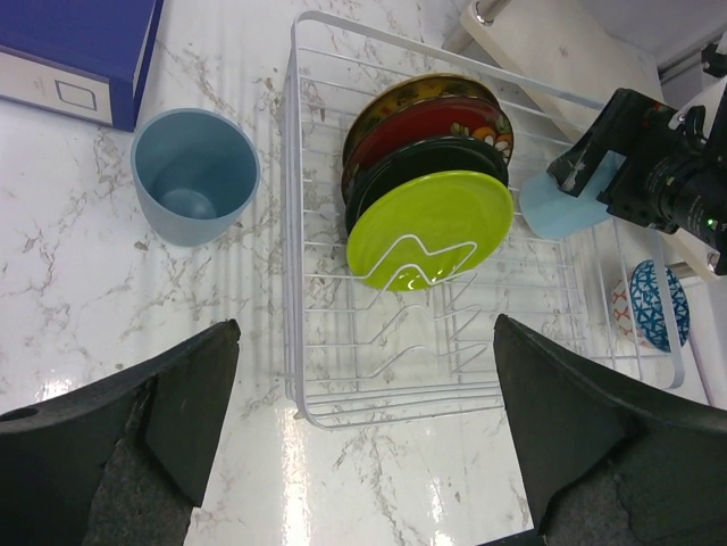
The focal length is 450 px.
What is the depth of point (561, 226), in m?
0.502
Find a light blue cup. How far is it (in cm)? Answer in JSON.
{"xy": [195, 165], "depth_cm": 35.0}
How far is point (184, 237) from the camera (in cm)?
32.2
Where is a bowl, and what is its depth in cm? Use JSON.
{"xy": [650, 324], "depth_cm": 55.4}
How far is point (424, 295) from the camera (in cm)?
46.3
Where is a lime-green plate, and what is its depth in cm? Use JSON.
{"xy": [443, 221], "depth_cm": 36.9}
